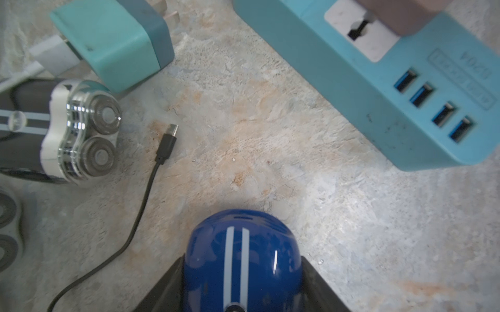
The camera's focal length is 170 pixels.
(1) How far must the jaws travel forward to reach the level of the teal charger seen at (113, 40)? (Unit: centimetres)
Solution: Approximately 4.4cm
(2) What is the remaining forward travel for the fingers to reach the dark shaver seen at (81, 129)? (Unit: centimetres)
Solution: Approximately 2.3cm
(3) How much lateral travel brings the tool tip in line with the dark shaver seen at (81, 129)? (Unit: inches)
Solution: Left by 3.2in
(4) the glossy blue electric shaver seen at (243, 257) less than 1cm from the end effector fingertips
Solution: No
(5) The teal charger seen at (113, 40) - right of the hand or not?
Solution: No
